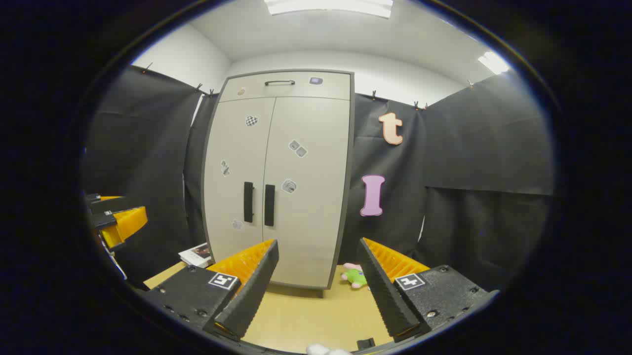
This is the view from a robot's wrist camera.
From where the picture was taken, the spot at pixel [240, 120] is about 47.9 cm away.
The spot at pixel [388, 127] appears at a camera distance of 103.4 cm.
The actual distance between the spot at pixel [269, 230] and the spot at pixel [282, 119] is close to 42.8 cm.
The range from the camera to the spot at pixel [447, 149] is 79.0 cm.
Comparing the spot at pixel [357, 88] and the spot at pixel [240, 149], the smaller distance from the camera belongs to the spot at pixel [240, 149].
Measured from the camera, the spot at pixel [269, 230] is 49.5 cm away.
